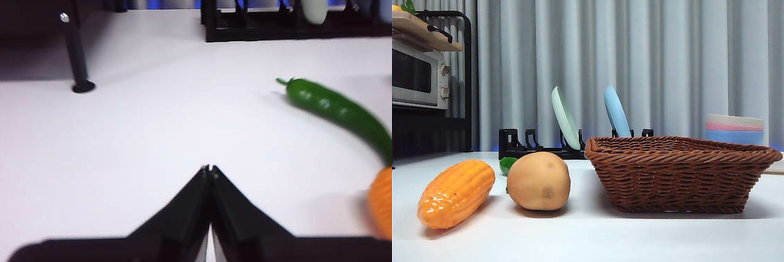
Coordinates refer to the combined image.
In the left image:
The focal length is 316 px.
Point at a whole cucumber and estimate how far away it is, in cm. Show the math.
Location: (343, 116)
Endpoints: (335, 123), (351, 99)
Size in pixels = sqrt((351 - 335)**2 + (123 - 99)**2) = 29 px
Physical size ~ 3.1 cm
Depth = focal length * physical size / size in pixels = 316 * 3.1 / 29 = 33.8 cm
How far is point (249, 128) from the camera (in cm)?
34.5
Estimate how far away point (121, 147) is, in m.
0.313
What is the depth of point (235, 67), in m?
0.477
